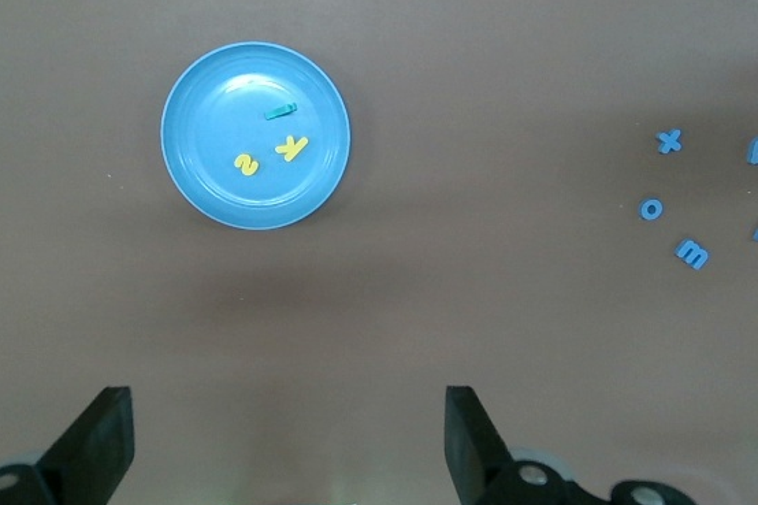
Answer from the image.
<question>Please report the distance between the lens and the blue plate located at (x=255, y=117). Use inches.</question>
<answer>Approx. 22.3 in</answer>
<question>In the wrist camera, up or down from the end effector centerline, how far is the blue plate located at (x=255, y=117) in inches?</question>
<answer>Up 4.4 in</answer>
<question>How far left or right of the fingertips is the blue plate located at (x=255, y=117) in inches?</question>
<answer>Left 2.5 in</answer>
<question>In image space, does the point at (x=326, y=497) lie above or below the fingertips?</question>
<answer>Below</answer>
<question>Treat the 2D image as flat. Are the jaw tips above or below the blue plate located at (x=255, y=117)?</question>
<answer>Below</answer>
